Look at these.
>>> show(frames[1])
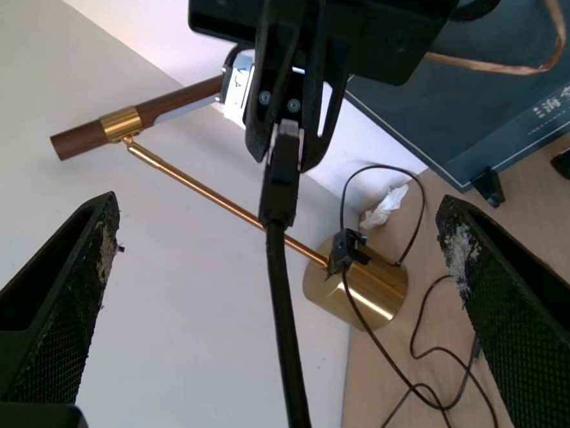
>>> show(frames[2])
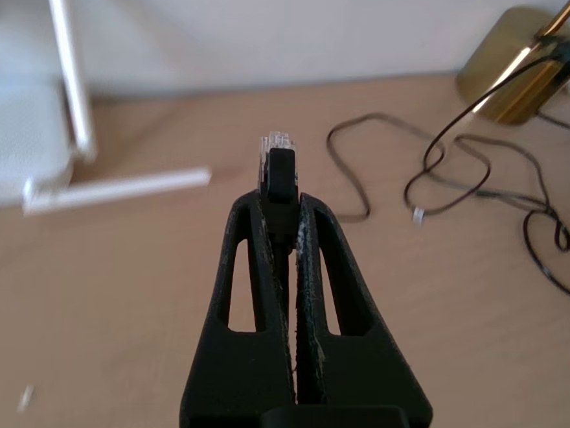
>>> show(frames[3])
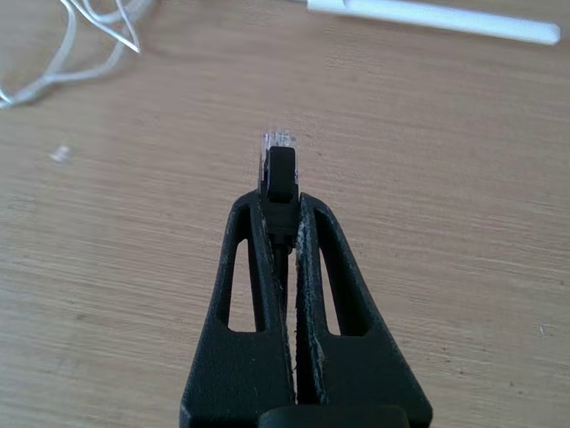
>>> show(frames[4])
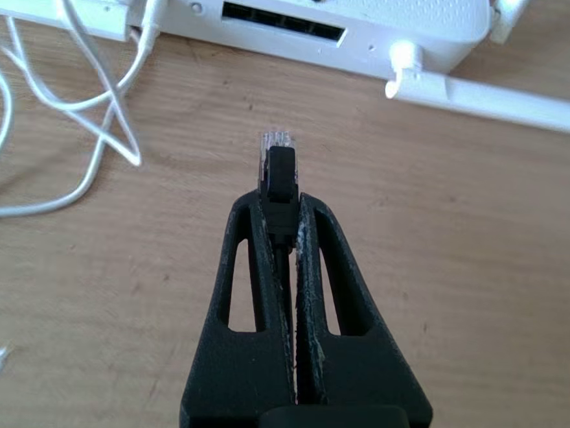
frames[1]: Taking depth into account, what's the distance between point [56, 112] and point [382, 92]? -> 45.1 centimetres
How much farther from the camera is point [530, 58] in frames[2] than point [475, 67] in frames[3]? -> 23.0 centimetres
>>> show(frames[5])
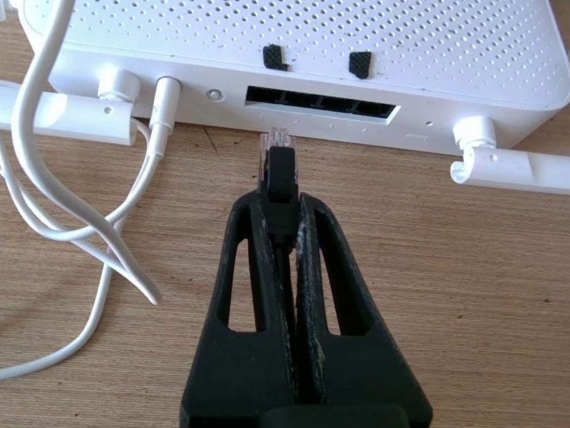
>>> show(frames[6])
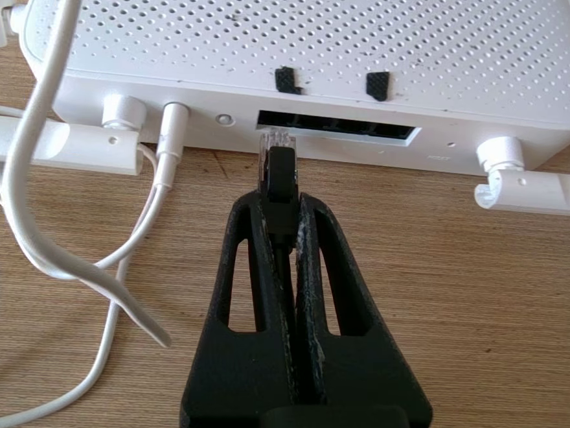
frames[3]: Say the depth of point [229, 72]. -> 30.6 centimetres
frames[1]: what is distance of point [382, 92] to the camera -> 55.1 centimetres
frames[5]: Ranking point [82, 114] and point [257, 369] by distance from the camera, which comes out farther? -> point [82, 114]
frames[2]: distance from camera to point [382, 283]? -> 43.5 centimetres
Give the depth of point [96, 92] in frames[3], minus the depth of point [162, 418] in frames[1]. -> -16.0 centimetres
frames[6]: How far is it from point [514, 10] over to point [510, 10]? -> 0.2 centimetres
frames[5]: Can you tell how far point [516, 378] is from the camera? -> 15.4 centimetres
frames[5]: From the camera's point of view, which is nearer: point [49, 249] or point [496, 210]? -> point [49, 249]
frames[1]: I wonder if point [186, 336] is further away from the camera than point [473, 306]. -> yep
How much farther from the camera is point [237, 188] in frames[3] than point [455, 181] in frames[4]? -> 5.7 centimetres
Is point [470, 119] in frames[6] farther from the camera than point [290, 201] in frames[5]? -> yep
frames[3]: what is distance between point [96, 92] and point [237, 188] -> 12.6 centimetres
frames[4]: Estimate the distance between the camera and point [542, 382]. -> 19.0 centimetres
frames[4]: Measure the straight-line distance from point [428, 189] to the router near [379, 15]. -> 8.3 centimetres
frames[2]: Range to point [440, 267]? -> 46.6 centimetres
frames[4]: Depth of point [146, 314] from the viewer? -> 15.7 centimetres
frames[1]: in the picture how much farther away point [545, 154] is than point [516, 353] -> 49.6 centimetres
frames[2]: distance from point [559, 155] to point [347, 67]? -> 32.7 centimetres
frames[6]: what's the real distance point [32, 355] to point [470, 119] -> 16.1 centimetres
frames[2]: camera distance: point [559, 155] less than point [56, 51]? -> nope
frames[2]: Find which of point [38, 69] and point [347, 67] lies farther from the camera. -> point [347, 67]
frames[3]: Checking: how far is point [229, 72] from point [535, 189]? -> 22.5 centimetres
